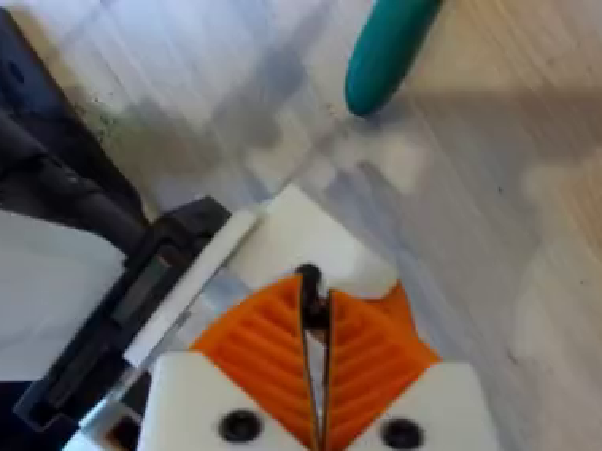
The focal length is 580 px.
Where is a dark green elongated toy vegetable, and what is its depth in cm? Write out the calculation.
Position in the image: (386, 51)
Opposite edges: (357, 37), (412, 65)
Apparent size = √((412 - 357)² + (65 - 37)²) = 62 px
Real size ≈ 3.5 cm
Depth = focal length · real size / apparent size = 580 · 3.5 / 62 = 32.7 cm
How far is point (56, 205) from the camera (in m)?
0.213
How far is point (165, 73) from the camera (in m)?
0.374
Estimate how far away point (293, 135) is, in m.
0.370
